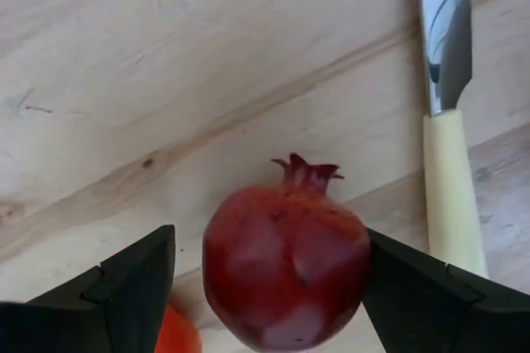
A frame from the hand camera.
Relative to my fingers, the small crown located at [307, 176] is on my right.
For the fingers to line up with the cream handle located at [452, 186], the hand should shift 6 centimeters right.
In camera coordinates, the small crown located at [307, 176] has a depth of 10 centimeters.
